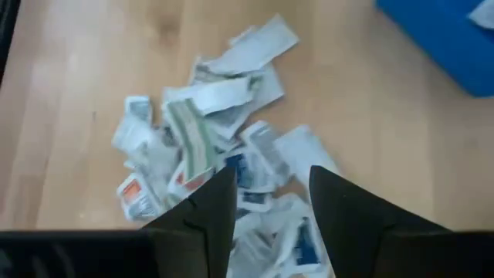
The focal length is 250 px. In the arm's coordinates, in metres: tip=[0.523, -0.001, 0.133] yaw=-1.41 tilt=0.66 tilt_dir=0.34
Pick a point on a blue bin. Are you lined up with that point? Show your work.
Blue bin: pixel (457, 42)
Going straight down, the gripper lands at: (278, 198)
Offset right in the picture ≈ 0.133 m
Offset up in the picture ≈ 0.105 m
Picture right, in the arm's axes = (cos(yaw), sin(yaw)) = (cos(-1.41), sin(-1.41)) = (0.160, -0.987)
Picture up, in the arm's axes = (-sin(yaw), cos(yaw)) = (0.987, 0.160)
Move = offset right × picture right + offset up × picture up = 0.133 × (0.160, -0.987) + 0.105 × (0.987, 0.160) = (0.125, -0.114) m
Target = tip + move = (0.523, -0.001) + (0.125, -0.114) = (0.648, -0.115) m
Length of the move = √(0.125² + (-0.114)²) = 0.169 m
Lined up (within 0.02 m)? 0.169 ≥ 0.02, so no
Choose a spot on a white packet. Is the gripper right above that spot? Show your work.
White packet: pixel (270, 41)
Going straight down, the gripper lands at: (278, 198)
Offset right in the picture ≈ -0.002 m
Offset up in the picture ≈ 0.148 m
Picture right, in the arm's axes = (cos(yaw), sin(yaw)) = (cos(-1.41), sin(-1.41)) = (0.160, -0.987)
Picture up, in the arm's axes = (-sin(yaw), cos(yaw)) = (0.987, 0.160)
Move = offset right × picture right + offset up × picture up = -0.002 × (0.160, -0.987) + 0.148 × (0.987, 0.160) = (0.146, 0.026) m
Target = tip + move = (0.523, -0.001) + (0.146, 0.026) = (0.669, 0.025) m
Length of the move = √(0.146² + 0.026²) = 0.148 m
Lined up (within 0.02 m)? 0.148 ≥ 0.02, so no
